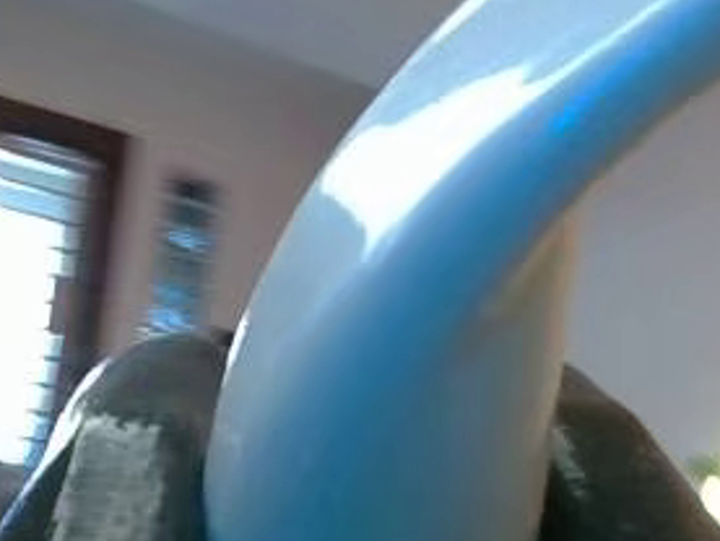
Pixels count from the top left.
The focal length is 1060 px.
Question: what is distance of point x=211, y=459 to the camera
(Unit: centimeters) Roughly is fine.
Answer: roughly 6 cm

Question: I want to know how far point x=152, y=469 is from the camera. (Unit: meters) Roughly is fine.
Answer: roughly 0.06 m

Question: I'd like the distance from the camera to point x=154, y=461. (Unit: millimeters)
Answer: roughly 65 mm

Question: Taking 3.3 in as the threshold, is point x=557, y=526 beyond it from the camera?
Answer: no

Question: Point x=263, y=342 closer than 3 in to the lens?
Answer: yes

